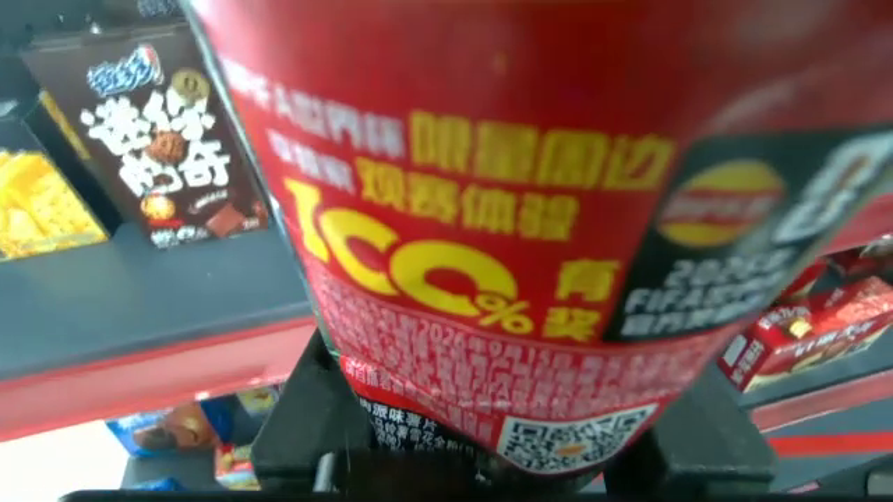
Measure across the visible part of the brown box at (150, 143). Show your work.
True size ≈ 14.0 cm
Edges: (102, 34), (194, 241)
Size in pixels = √((194 − 102)² + (241 − 34)²) = 227 px
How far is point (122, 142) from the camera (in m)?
0.280
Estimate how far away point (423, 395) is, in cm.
6.0
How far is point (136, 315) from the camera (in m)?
0.291
